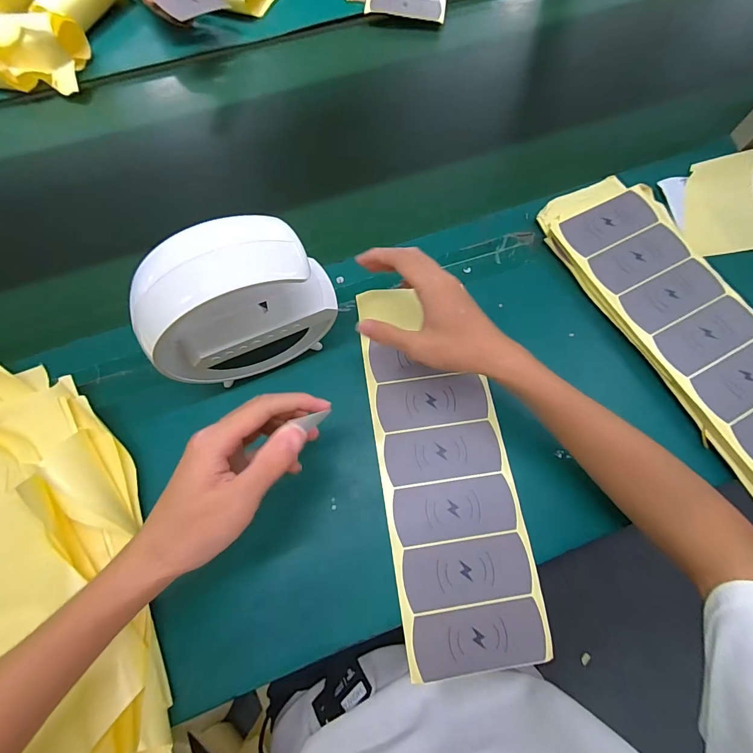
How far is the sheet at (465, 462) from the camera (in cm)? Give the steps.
Endpoints: (412, 289), (473, 672)
Real span ≈ 35.5 cm
Span in pixels = √((473 - 412)² + (672 - 289)²) = 388 px
Focal length ≈ 380 px
Depth = focal length · real span / span in pixels = 380 · 35.5 / 388 = 34.8 cm
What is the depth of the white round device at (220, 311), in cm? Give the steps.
Endpoints: (129, 303), (338, 304)
Real span ≈ 17.3 cm
Span in pixels = √((338 - 129)² + (304 - 303)²) = 209 px
Depth = focal length · real span / span in pixels = 380 · 17.3 / 209 = 31.5 cm
